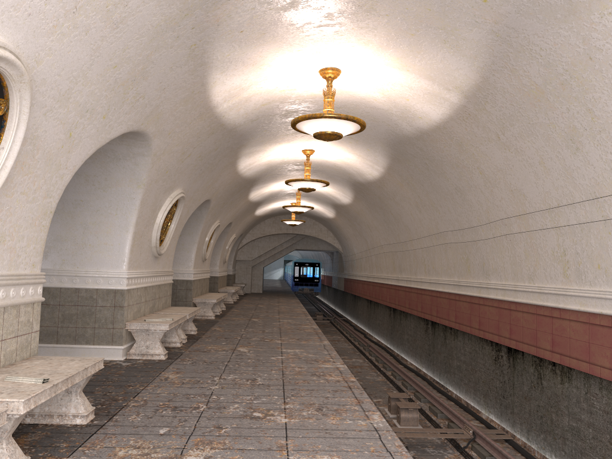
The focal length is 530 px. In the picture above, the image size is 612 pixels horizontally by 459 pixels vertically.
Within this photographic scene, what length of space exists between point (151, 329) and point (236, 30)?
14.0 feet

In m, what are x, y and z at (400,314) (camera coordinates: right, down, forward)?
(2.70, 2.42, 15.19)

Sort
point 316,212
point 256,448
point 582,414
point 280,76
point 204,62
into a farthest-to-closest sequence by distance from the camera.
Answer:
point 316,212 > point 280,76 > point 582,414 > point 204,62 > point 256,448

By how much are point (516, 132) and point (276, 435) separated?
444 centimetres

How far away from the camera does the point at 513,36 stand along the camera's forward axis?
16.4 ft

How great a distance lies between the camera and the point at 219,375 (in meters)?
6.52

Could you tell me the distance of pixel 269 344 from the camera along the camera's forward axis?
931 centimetres

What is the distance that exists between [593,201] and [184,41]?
449cm

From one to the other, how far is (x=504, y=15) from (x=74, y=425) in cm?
515

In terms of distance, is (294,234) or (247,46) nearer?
(247,46)

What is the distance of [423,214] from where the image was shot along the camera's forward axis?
11383mm

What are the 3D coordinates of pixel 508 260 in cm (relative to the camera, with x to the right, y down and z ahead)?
(302, 46, 791)

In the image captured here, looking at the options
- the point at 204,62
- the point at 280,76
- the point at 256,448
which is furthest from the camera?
the point at 280,76

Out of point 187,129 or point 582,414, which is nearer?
point 582,414

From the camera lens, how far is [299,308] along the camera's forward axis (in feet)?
59.0

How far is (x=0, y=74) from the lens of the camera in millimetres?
3301

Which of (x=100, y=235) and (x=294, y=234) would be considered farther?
(x=294, y=234)

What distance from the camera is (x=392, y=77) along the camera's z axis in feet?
23.0

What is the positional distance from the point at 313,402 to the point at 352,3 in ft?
13.2

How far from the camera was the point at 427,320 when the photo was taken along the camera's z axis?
40.8ft

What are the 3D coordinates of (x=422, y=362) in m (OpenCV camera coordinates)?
(2.80, 3.20, 12.76)

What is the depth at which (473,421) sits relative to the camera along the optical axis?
859cm

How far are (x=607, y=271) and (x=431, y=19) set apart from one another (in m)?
3.19
